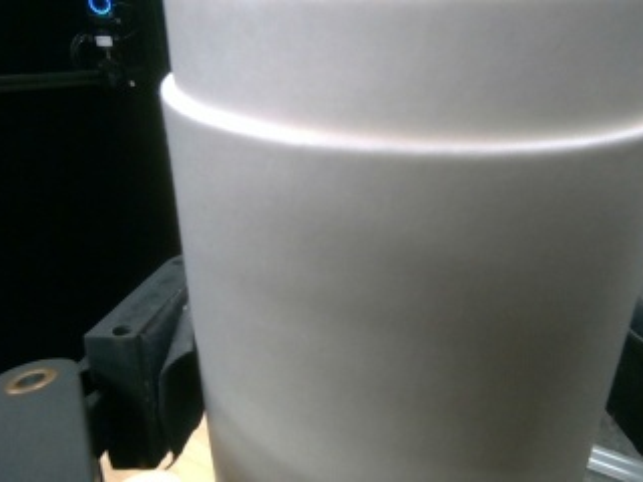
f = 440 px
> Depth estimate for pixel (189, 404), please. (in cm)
7.5 centimeters
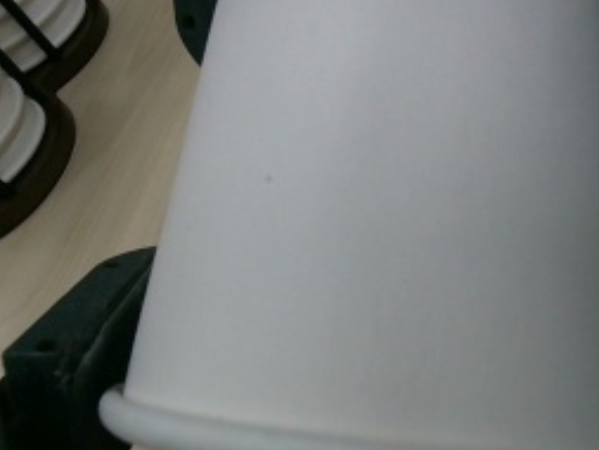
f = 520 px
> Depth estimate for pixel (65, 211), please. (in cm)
25.3 centimeters
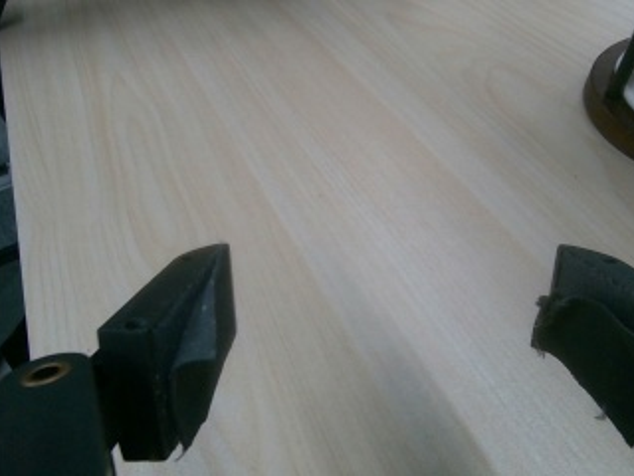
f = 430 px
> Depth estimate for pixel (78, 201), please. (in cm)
21.7 centimeters
